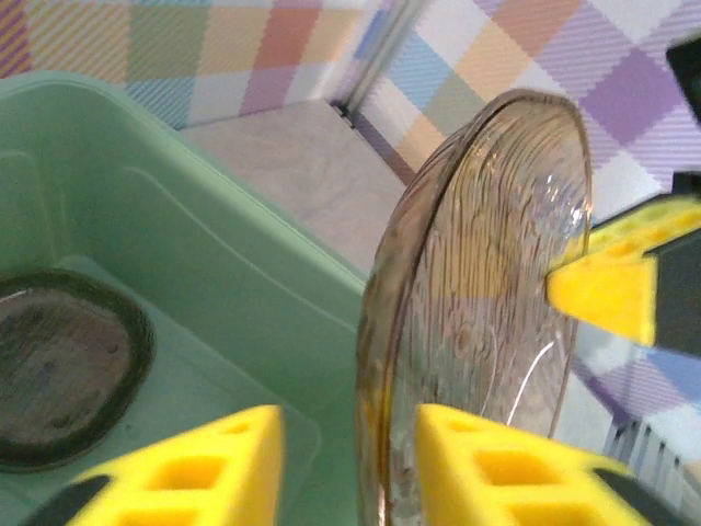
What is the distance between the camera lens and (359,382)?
110 millimetres

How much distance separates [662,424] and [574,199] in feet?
2.307

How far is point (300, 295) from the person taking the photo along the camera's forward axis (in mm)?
332

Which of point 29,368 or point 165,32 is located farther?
point 165,32

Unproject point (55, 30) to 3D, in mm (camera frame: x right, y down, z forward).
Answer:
(-254, -206, 375)

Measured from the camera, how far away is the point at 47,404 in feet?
1.056

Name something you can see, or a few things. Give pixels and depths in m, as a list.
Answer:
- plate [482,274]: 0.157 m
- bin [219,252]: 0.339 m

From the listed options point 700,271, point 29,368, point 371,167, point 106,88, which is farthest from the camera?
point 371,167

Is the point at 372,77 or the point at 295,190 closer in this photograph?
the point at 295,190

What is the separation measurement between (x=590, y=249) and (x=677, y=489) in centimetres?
68.7

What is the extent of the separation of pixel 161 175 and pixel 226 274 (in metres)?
0.090

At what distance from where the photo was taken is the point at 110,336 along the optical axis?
0.358 meters

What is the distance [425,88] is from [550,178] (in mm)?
623

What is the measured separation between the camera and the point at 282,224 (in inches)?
12.08

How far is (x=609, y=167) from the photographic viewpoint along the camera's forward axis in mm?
591

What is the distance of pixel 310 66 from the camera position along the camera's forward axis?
0.660m

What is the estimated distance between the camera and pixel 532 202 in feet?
0.528

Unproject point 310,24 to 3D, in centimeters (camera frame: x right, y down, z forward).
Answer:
(-4.6, -32.8, 58.5)
